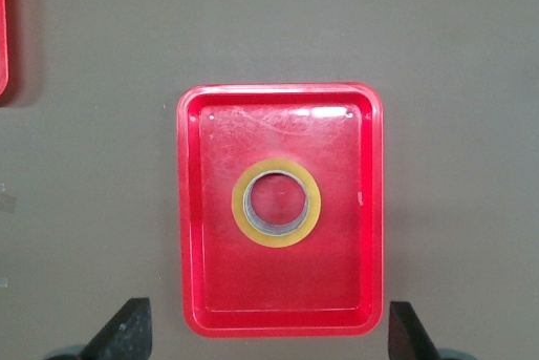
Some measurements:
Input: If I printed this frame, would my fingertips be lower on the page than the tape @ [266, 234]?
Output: yes
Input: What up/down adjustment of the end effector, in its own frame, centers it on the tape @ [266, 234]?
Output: 70 mm down
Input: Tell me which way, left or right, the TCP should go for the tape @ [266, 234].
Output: left
